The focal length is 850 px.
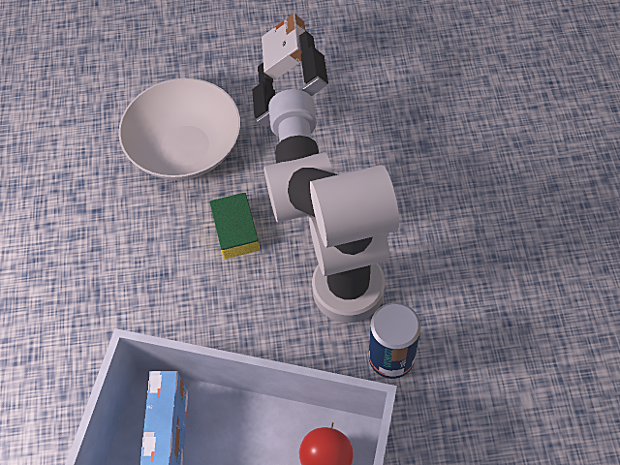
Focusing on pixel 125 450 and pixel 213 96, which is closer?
pixel 125 450

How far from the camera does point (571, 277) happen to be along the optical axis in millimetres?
1270

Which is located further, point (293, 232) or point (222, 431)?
point (293, 232)

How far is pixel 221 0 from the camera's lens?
1.575 meters

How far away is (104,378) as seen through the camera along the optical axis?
1092mm

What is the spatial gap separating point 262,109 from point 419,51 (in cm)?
35.4

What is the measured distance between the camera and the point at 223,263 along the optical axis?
1.302m

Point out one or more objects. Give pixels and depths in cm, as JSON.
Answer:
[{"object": "box", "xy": [282, 46], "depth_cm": 133.8}, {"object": "sponge", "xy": [234, 226], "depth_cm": 129.3}, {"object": "can", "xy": [393, 340], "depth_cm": 110.0}, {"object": "bowl", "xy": [179, 128], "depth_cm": 142.8}]

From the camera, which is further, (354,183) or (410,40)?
(410,40)

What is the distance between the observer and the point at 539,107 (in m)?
1.427

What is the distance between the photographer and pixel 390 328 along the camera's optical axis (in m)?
1.108

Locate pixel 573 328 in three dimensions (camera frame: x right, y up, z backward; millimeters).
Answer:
(382, -140, -1229)

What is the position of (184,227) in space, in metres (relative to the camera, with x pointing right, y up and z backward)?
(-0.198, 0.008, -1.337)

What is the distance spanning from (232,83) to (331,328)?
494 mm

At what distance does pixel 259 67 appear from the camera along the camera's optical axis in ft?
4.488

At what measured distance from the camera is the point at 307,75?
126.3 cm

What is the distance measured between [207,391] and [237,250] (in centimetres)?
22.2

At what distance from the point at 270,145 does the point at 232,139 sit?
69 millimetres
